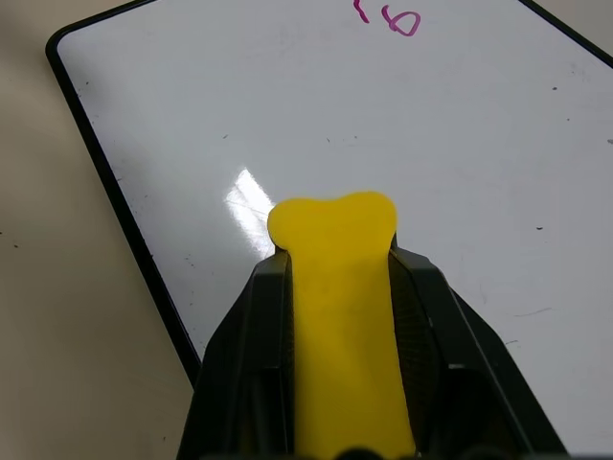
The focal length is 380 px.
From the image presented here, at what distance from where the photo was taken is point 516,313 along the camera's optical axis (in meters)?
0.135

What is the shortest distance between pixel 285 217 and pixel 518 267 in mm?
96

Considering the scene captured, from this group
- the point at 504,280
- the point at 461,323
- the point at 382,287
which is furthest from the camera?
the point at 504,280

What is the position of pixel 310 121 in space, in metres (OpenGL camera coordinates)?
(0.004, 0.048, -0.167)

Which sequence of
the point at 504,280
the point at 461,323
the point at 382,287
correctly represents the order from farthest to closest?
the point at 504,280
the point at 382,287
the point at 461,323

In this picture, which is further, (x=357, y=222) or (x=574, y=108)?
(x=574, y=108)

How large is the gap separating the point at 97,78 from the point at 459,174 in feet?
0.532

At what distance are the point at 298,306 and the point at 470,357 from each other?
0.041 m

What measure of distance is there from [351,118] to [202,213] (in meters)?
0.078

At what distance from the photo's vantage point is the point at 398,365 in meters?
0.082

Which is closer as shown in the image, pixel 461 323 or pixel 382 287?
pixel 461 323

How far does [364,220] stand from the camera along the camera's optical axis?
3.96 inches

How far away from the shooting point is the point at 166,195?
0.147 meters

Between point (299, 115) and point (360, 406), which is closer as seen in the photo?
point (360, 406)

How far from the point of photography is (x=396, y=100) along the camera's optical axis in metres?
0.172

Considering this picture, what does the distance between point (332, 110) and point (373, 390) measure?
0.125 m

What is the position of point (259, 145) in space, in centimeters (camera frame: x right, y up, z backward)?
(-1.8, 3.6, -16.1)

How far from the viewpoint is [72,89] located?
0.163 m

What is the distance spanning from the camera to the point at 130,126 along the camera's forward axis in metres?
0.157

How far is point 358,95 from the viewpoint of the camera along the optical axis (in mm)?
173

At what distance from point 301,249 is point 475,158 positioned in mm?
102

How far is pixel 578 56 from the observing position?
17.6 cm

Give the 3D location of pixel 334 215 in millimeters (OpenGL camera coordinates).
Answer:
(9, 4, -103)
